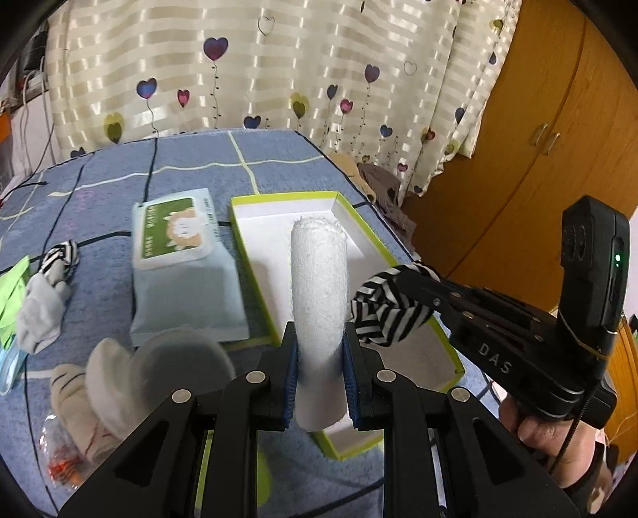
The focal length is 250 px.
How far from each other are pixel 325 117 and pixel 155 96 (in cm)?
45.9

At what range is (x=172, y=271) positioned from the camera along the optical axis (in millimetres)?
148

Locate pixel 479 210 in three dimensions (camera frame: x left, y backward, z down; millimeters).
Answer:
(-621, -772, -219)

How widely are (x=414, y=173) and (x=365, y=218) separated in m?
0.679

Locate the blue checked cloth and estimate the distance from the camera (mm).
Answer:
(191, 159), 363 mm

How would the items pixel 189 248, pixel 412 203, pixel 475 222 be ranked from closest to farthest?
pixel 189 248, pixel 475 222, pixel 412 203

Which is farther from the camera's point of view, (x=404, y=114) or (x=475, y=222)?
(x=475, y=222)

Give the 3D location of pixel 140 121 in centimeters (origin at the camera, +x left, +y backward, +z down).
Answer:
(38.2, -35.3, -31.5)

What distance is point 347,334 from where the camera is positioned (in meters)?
0.109

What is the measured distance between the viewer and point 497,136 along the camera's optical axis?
0.613 meters

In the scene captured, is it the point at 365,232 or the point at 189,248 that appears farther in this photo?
the point at 365,232

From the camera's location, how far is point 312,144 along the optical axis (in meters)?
0.492

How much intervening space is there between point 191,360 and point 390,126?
2.957 feet

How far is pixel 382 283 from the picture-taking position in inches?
7.53

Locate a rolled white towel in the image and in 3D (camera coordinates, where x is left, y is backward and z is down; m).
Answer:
(319, 287), at (-0.001, -0.107, 0.009)

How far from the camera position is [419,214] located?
1010 mm

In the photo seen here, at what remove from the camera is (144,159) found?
33.6 centimetres

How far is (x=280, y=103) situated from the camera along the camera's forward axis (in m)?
0.540

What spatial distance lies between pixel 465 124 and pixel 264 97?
69.3 cm
